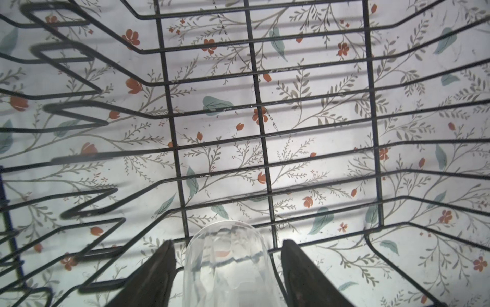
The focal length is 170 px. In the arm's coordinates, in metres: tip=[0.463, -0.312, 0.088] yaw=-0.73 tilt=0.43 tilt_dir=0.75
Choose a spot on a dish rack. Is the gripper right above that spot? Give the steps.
Dish rack: pixel (87, 209)
Where the gripper would land: (225, 202)
Offset right in the picture ~ -0.136 m
Offset up in the picture ~ -0.005 m
Picture right, in the arm's axes = (cos(yaw), sin(yaw)) = (cos(-0.73), sin(-0.73)) = (0.745, -0.667)
Picture up, in the arm's axes = (-sin(yaw), cos(yaw)) = (0.667, 0.745)
Move = offset right * picture right + offset up * picture up = -0.136 * (0.745, -0.667) + (-0.005) * (0.667, 0.745) = (-0.105, 0.087) m
Goal = tip + move = (0.463, -0.312) + (-0.105, 0.087) = (0.358, -0.225) m
Distance to move = sqrt((-0.105)**2 + 0.087**2) = 0.136 m
Lined up (within 0.02 m)? 0.136 >= 0.02, so no
